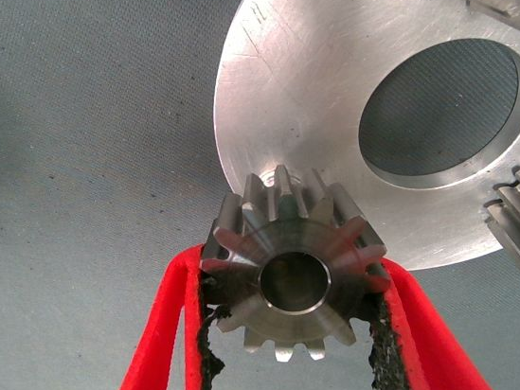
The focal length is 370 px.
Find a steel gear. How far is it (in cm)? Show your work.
Location: (295, 272)
Endpoints: (244, 342), (340, 187)
Size in pixels = sqrt((340 - 244)^2 + (342 - 187)^2) = 182 px
True size ≈ 4.2 cm
Depth = focal length * true size / size in pixels = 370 * 4.2 / 182 = 8.5 cm
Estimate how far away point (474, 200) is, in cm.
13.0
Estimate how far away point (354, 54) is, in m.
0.10
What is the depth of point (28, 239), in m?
0.15
